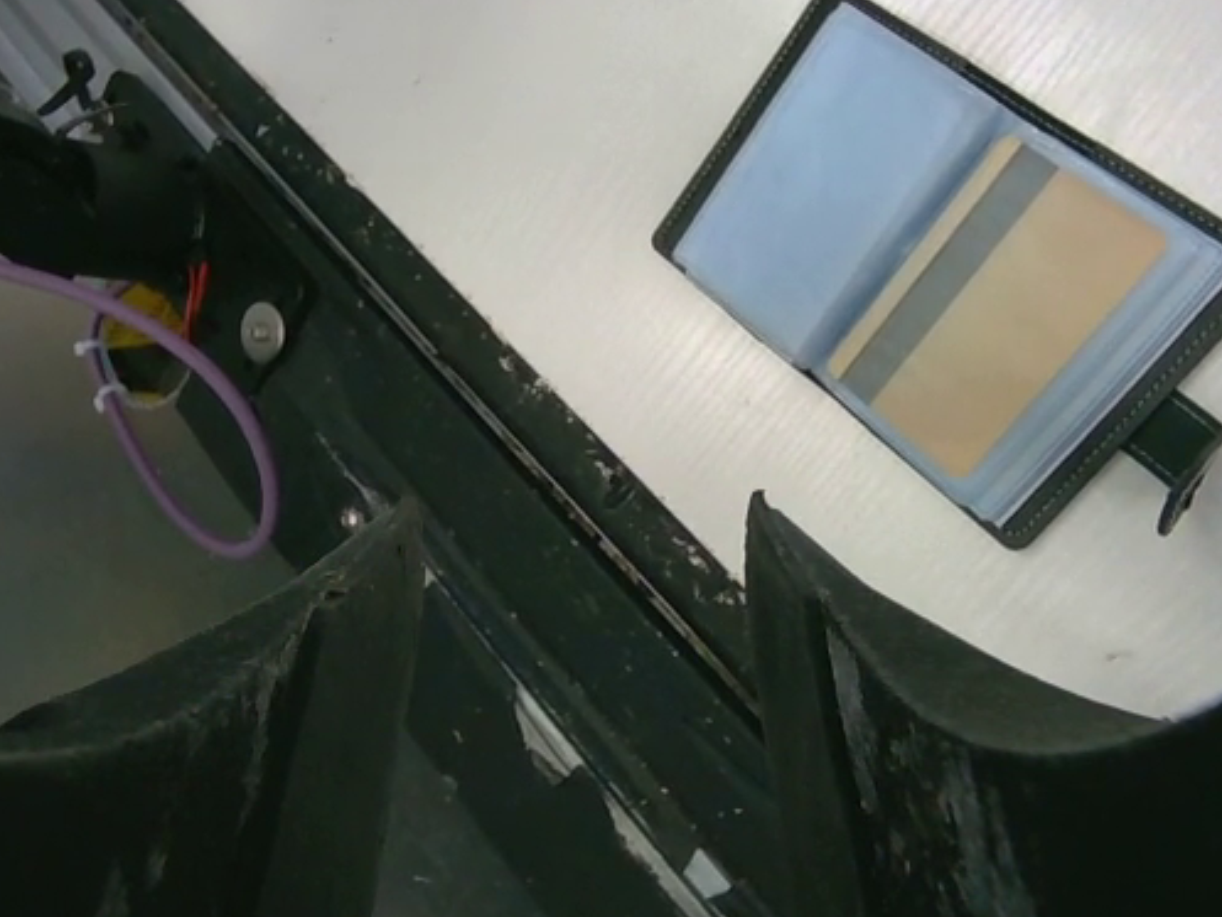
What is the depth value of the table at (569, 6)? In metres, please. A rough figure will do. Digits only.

0.36

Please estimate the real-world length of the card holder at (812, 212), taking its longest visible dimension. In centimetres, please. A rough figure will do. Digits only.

17

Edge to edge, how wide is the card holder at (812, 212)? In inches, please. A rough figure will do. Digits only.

4

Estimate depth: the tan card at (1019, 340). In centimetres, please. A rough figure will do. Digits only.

27

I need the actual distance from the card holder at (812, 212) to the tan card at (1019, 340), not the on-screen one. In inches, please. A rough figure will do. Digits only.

3

